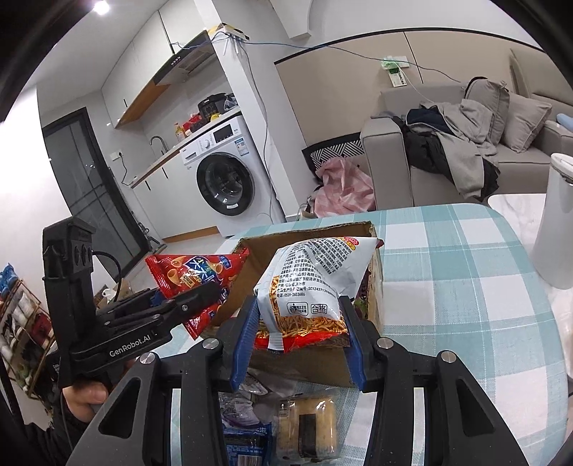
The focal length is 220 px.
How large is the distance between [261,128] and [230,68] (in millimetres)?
566

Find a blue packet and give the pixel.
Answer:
(244,448)

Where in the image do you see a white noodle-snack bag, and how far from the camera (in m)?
[312,280], 0.125 m

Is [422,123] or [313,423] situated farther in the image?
[422,123]

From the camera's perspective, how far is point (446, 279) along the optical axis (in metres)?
0.287

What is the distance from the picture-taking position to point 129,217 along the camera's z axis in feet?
7.518

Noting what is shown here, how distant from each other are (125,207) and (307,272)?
10.313 feet

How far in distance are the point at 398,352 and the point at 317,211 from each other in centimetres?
171.1

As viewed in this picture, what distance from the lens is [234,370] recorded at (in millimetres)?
68

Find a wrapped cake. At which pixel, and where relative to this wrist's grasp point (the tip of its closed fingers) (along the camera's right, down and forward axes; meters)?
(308, 423), offset (0.012, 0.154, 0.053)

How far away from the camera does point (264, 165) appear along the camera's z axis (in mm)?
1652

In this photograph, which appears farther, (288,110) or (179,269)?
(288,110)

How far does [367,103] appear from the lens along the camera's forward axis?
156.2cm

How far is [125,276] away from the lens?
2.197 meters

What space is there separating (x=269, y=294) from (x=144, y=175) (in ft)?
9.104

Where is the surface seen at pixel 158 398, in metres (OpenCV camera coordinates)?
(-0.049, 0.053, 0.052)

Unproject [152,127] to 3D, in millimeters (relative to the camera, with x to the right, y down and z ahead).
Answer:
(-1947, -1615, 2145)

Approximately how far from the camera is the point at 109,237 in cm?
203.9

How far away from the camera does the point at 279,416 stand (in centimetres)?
20.0

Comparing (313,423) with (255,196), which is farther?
(255,196)
